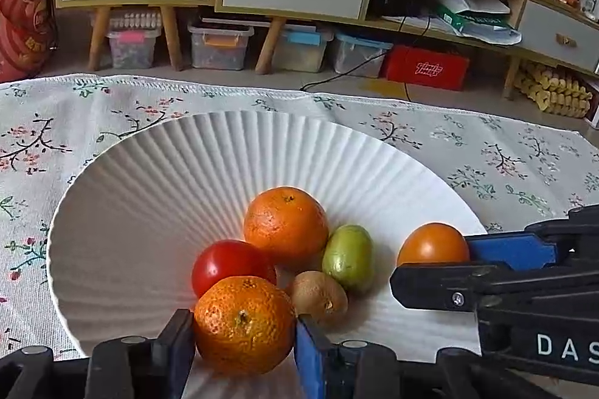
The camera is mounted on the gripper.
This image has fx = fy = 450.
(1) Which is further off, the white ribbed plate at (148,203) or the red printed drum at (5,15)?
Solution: red printed drum
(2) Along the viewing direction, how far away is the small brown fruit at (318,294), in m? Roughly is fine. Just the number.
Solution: 0.19
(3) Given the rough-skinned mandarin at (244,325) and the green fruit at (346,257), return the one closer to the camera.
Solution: rough-skinned mandarin
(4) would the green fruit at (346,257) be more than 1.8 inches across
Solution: no
